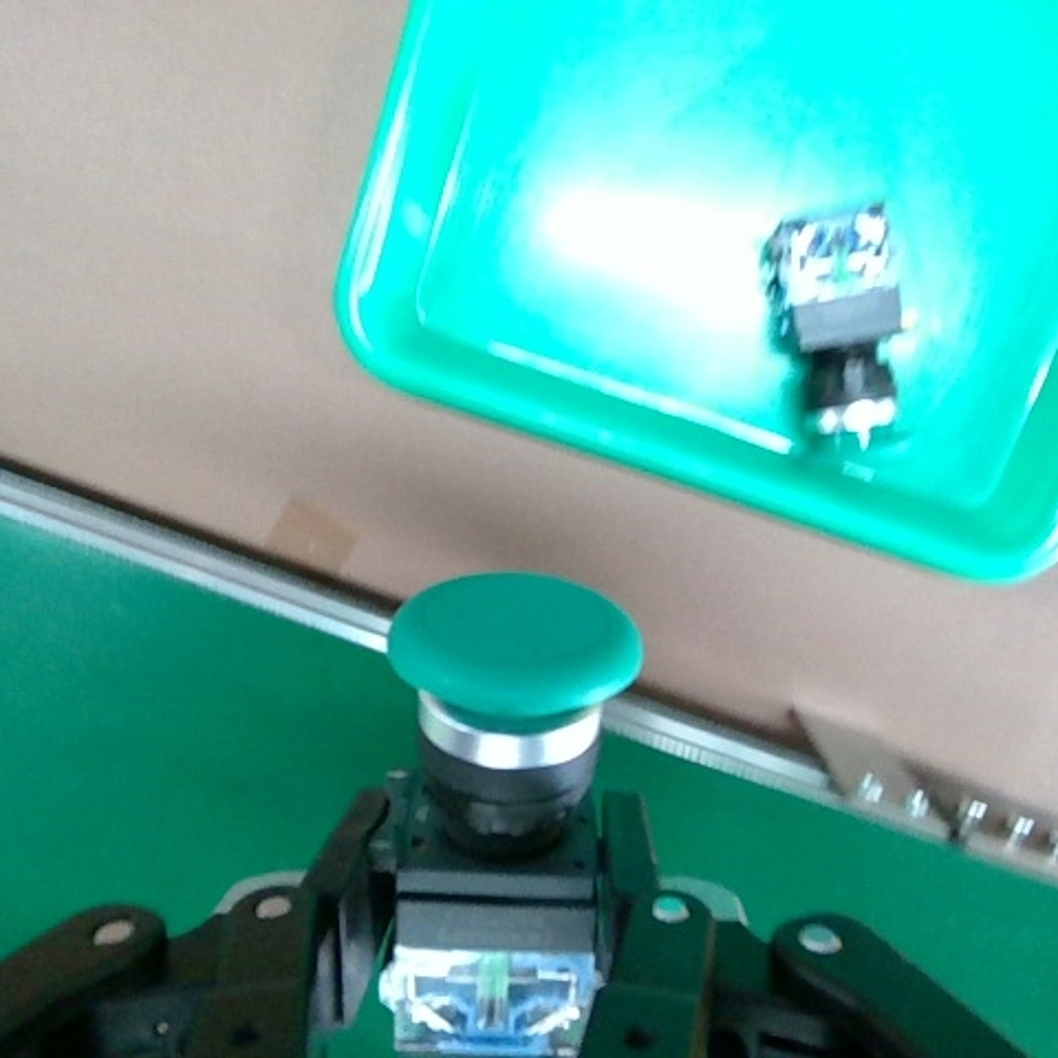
Is the 3 centimeters opening of the gripper wide enough for the green button?
No.
In the image, going from the green button to the green tray near (589, 164), is the direction up or down?
up
Tell me whether the green button has to head closer to the camera or farther from the camera to reach the green tray near (589, 164).
farther
